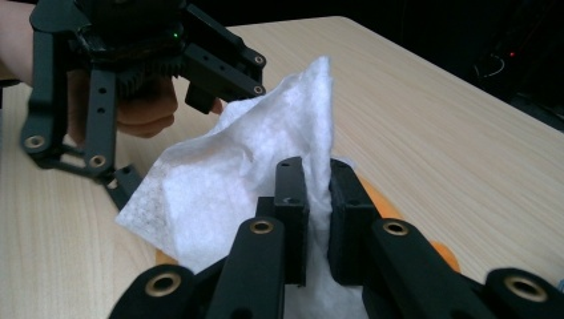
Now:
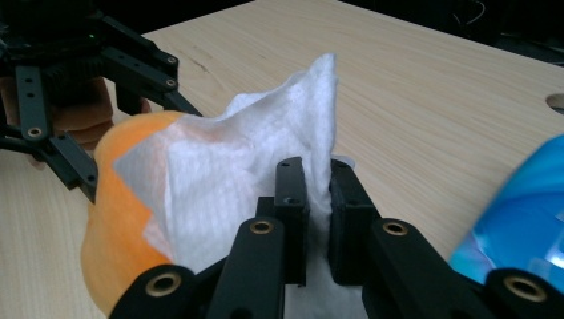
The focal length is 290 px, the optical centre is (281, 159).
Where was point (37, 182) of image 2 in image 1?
[66, 179]
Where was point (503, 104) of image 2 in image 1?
[551, 185]
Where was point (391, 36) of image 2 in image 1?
[437, 86]
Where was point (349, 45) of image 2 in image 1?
[395, 88]
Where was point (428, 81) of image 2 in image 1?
[475, 144]
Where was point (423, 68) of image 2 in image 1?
[469, 128]
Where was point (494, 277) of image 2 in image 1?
on the gripper
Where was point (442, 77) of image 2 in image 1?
[488, 142]
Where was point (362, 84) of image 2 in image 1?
[409, 134]
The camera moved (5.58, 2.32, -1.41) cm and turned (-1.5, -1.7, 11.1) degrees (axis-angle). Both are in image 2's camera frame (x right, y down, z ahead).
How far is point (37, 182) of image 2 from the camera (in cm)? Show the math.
Match in image 1: (66, 179)
Lens distortion: small
Corrected for the turn = (66, 179) rotated by (1.5, 1.7, -11.1) degrees = (87, 210)
Disparity in x = 87 - 37 = 50 px
Pixels from centre = 87 - 281 = -194 px
Depth = (focal length * move right - pixels from centre * move ahead) / disparity = (290 * 5.58 - (-194) * (-1.41)) / 50 = (1618.2 - 273.54) / 50 = 1344.66 / 50 = 26.9 cm
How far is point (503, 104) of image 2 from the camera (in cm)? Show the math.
Match in image 1: (551, 185)
Lens distortion: small
Corrected for the turn = (551, 185) rotated by (1.5, 1.7, -11.1) degrees = (567, 123)
Disparity in x = 567 - 503 = 64 px
Pixels from centre = 567 - 281 = 286 px
Depth = (focal length * move right - pixels from centre * move ahead) / disparity = (290 * 5.58 - 286 * (-1.41)) / 64 = (1618.2 - (-403.26)) / 64 = 2021.46 / 64 = 31.6 cm
